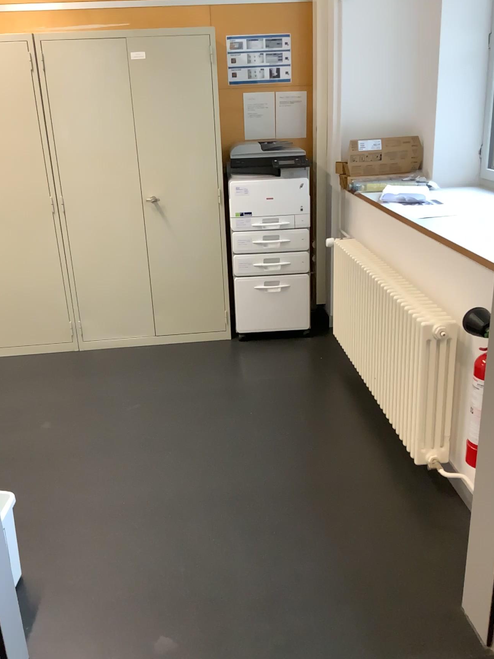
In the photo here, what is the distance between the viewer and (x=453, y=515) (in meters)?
2.32

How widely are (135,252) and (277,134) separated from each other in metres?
1.27

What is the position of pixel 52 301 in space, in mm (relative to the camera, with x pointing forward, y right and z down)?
(3895, -1235, -176)

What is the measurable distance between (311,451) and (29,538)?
3.97 ft

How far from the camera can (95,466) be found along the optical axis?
2719 millimetres

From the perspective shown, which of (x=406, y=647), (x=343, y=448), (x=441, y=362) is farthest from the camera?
(x=343, y=448)

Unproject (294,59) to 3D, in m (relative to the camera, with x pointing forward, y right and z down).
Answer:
(3.97, 0.31, -1.77)

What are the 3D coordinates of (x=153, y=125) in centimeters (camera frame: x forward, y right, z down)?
(357, -55, -120)

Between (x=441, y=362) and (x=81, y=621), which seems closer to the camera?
(x=81, y=621)

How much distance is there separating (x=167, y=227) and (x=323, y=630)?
2.59 metres

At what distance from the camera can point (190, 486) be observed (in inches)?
101

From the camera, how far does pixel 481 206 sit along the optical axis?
2.87 metres

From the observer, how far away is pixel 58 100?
347 centimetres

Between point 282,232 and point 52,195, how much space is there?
4.64 ft

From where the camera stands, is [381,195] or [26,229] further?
[26,229]

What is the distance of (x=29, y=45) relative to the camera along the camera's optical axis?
3.35 m

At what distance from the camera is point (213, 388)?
3412 mm

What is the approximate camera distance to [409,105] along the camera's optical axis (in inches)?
149

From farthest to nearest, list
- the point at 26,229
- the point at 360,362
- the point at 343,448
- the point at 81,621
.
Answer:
the point at 26,229, the point at 360,362, the point at 343,448, the point at 81,621

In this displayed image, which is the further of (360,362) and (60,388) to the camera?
(60,388)

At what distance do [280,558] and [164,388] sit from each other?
1.49 meters

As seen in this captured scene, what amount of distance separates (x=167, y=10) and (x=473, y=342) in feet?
9.83

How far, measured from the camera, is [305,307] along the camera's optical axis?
4012 mm
